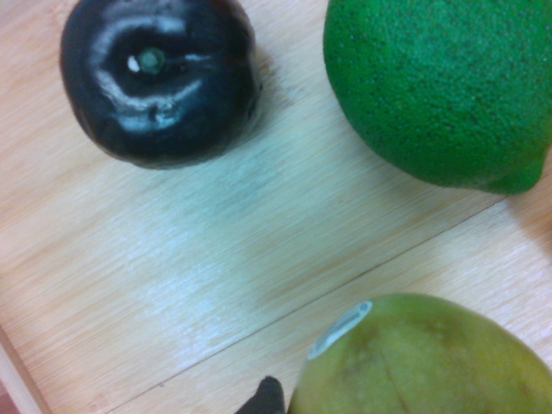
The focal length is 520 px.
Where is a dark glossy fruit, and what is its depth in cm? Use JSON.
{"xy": [161, 79], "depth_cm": 14.3}
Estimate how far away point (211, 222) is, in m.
0.186
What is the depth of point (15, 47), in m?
0.188
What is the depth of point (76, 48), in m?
0.142
